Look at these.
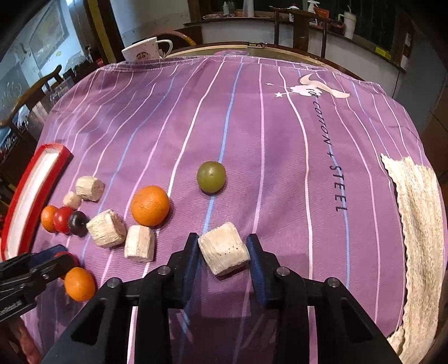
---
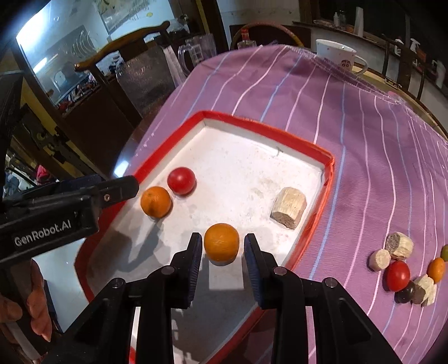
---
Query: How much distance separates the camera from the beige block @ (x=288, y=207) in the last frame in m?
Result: 0.144 m.
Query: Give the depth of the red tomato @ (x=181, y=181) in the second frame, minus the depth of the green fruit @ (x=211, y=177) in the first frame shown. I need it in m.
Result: 0.043 m.
